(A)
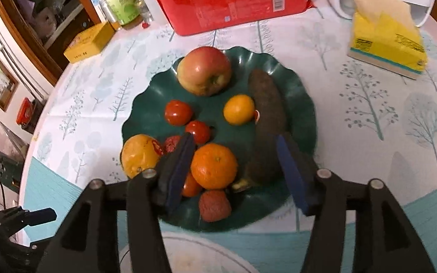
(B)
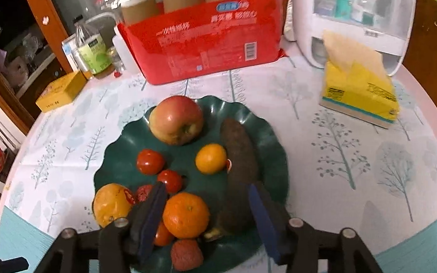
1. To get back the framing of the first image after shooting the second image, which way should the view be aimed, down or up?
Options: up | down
down
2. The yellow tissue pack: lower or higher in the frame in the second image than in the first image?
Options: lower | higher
lower
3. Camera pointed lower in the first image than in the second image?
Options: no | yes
yes
